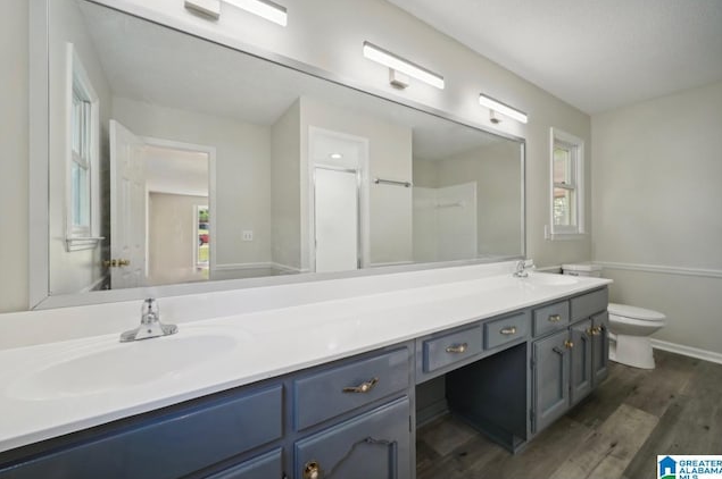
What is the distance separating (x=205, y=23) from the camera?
3.61 ft

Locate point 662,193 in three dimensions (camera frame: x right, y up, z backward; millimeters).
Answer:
(2812, 429, -2727)

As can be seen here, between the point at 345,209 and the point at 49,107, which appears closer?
the point at 49,107

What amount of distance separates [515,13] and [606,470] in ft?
8.09

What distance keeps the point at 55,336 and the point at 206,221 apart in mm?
546

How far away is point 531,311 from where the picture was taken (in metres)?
1.47

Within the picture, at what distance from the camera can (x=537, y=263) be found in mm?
2509

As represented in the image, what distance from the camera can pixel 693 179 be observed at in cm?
257

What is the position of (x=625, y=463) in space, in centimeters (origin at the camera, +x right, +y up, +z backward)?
(130, -110, -143)

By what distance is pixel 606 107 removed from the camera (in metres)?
2.97

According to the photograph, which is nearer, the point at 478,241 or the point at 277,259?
the point at 277,259

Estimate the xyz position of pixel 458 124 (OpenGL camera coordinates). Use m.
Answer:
(0.66, 0.78, -1.98)

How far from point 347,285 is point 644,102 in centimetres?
350

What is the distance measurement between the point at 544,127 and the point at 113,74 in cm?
297

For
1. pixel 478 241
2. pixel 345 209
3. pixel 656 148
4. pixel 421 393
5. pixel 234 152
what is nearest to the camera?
pixel 234 152

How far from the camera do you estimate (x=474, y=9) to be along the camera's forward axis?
168 centimetres

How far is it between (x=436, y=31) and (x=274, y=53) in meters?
1.13

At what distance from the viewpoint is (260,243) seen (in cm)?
125

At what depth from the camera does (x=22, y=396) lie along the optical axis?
2.06 ft

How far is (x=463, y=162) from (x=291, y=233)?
1.36 metres

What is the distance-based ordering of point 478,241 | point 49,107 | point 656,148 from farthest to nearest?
point 656,148 > point 478,241 > point 49,107

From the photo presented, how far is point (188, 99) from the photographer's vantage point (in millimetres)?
1100

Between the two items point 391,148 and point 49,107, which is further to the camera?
point 391,148
